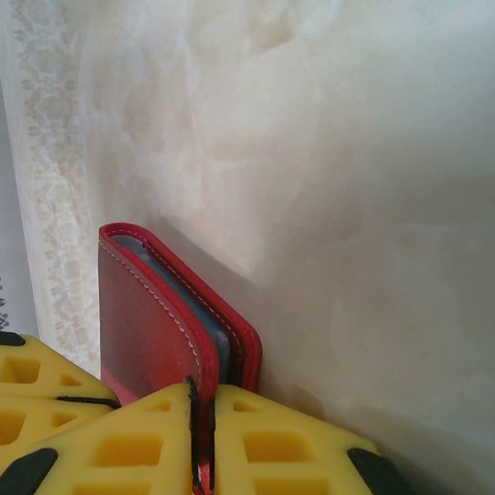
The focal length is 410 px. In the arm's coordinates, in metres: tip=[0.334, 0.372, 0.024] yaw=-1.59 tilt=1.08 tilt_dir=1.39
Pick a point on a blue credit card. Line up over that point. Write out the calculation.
Blue credit card: at (221, 342)
Going straight down, the gripper lands at: (247, 389)
Offset right in the image ≈ -0.001 m
Offset up in the image ≈ 0.014 m
Image right, in the arm's axes = (cos(yaw), sin(yaw)) = (cos(-1.59), sin(-1.59)) = (-0.019, -1.000)
Image up, in the arm's axes = (-sin(yaw), cos(yaw)) = (1.000, -0.019)
Move = offset right × image right + offset up × image up = -0.001 × (-0.019, -1.000) + 0.014 × (1.000, -0.019) = (0.014, 0.001) m
New position = tip + move = (0.334, 0.372) + (0.014, 0.001) = (0.348, 0.373) m
Distance to move = √(0.014² + 0.001²) = 0.014 m
Lined up before moving (within 0.02 m)? 0.014 < 0.02, so yes
